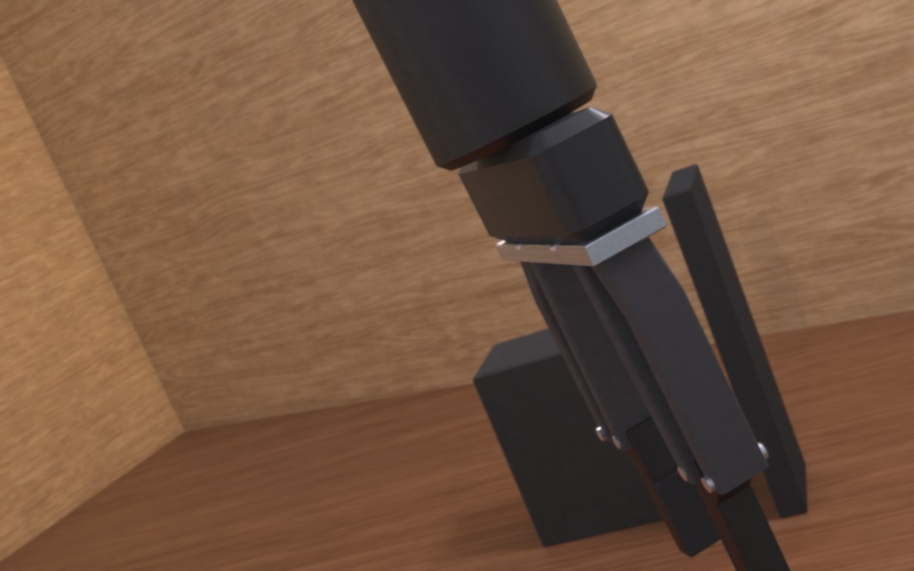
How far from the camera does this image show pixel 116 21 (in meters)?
3.535

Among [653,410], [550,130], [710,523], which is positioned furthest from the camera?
[710,523]

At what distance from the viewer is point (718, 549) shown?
1952 millimetres

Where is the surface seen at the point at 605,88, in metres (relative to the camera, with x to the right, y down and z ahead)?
(0.361, -0.479, 2.771)

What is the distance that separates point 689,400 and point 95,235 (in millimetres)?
3948

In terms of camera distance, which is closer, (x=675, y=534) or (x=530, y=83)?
(x=530, y=83)

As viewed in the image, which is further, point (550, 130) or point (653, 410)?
point (653, 410)

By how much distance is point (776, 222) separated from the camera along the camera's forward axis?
268.0cm

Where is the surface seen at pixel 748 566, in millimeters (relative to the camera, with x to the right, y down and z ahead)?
(82, 79, 320)

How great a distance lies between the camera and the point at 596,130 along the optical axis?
289 mm

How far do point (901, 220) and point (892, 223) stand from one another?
2.1 centimetres

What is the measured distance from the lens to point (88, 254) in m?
4.011

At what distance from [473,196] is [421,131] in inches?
1.76

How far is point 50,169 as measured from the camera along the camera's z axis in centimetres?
395.5

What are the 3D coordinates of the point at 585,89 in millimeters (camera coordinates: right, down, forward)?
(35, -54, 312)

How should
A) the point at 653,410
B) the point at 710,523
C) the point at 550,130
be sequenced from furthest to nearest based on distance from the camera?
the point at 710,523 > the point at 653,410 > the point at 550,130

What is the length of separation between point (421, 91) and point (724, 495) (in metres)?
0.139

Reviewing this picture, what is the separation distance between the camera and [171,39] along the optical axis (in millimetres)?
3448

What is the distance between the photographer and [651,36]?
2.657m

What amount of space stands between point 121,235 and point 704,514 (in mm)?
3782

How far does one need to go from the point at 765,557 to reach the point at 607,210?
0.366 ft

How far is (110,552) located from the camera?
321.6cm

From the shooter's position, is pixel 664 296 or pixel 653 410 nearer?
pixel 664 296
